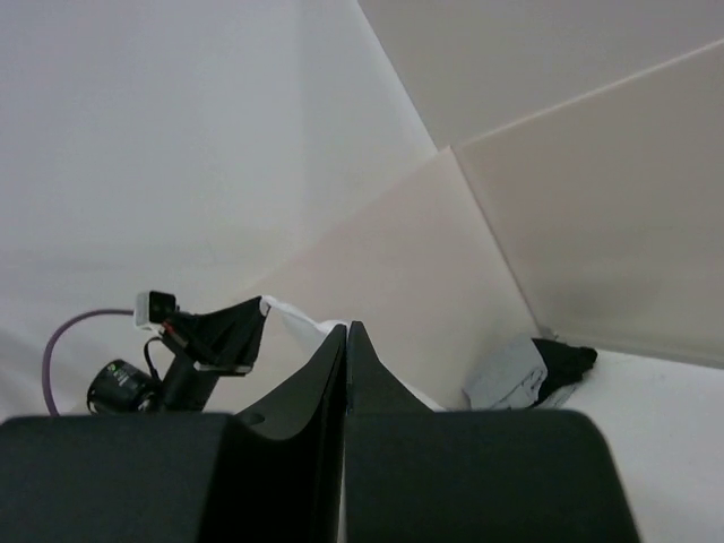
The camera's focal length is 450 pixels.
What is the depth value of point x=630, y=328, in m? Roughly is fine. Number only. 0.95
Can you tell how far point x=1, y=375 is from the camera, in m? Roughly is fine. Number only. 0.72
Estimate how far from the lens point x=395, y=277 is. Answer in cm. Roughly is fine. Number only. 100
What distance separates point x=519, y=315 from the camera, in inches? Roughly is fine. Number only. 47
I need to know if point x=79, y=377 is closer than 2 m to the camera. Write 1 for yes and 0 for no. 1
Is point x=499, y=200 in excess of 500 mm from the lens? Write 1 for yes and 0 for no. 1
